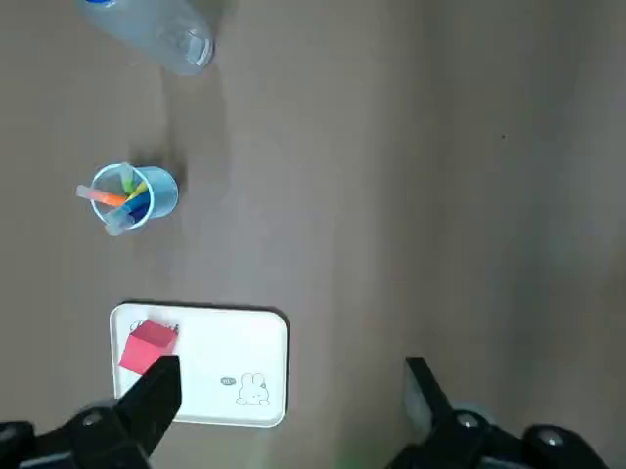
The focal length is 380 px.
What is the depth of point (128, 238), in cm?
63.1
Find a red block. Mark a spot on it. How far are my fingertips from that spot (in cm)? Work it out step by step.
Where the fingertips would meet: pixel (294, 362), depth ≈ 15.6 cm
Red block: pixel (148, 348), depth ≈ 60.4 cm
Ahead = object depth - fingertip depth = 60.4 - 15.6 = 44.8 cm
Right of the fingertips ≈ -25.8 cm
Down from the fingertips ≈ 12.3 cm
Total distance = √(ahead² + right² + down²) = √(44.8² + (-25.8)² + 12.3²) = 53.1 cm
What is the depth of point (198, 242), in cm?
62.7
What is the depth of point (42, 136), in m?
0.60
